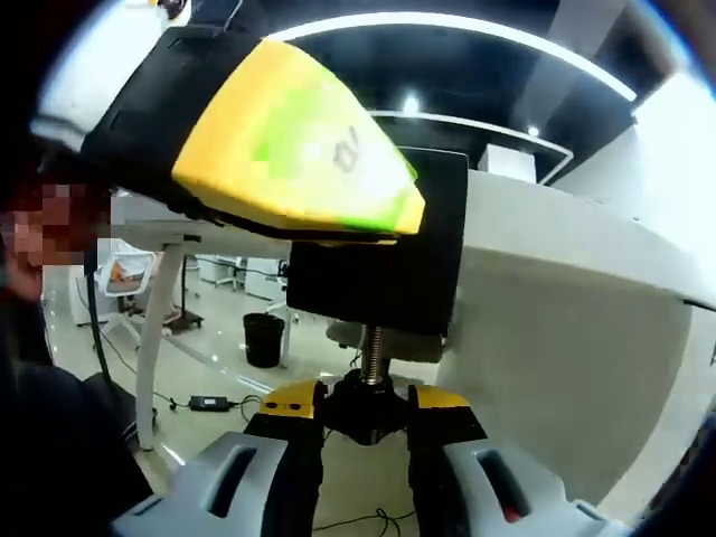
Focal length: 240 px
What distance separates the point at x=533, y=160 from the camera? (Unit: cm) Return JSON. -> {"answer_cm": 277.0}
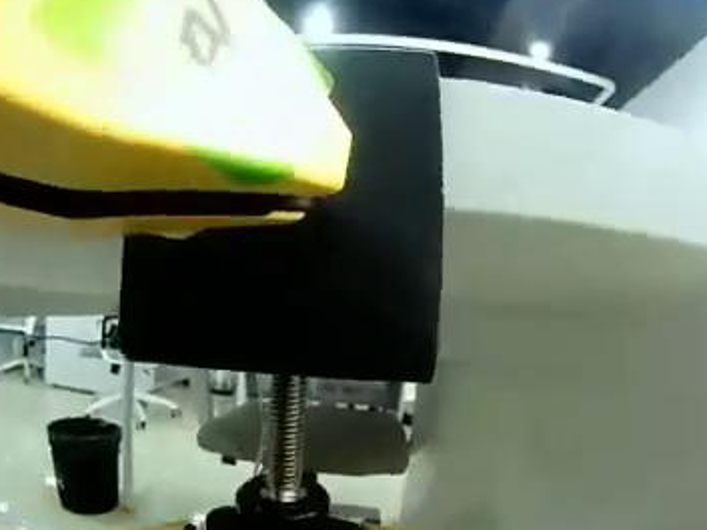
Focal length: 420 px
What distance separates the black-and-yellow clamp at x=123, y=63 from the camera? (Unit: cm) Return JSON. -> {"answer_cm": 3.1}
